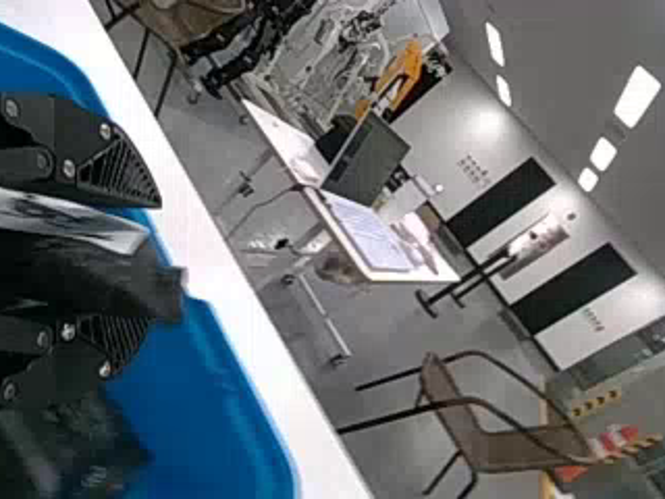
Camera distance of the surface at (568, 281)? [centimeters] Approximately 811.4 cm.
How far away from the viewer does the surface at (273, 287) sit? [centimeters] The depth is 222.7 cm.
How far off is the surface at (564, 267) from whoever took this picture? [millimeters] 8069 mm, roughly.
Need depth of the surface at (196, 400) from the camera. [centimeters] I'd say 23.0 cm.
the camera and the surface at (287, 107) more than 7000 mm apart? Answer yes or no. No.
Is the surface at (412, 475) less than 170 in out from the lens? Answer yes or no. Yes.
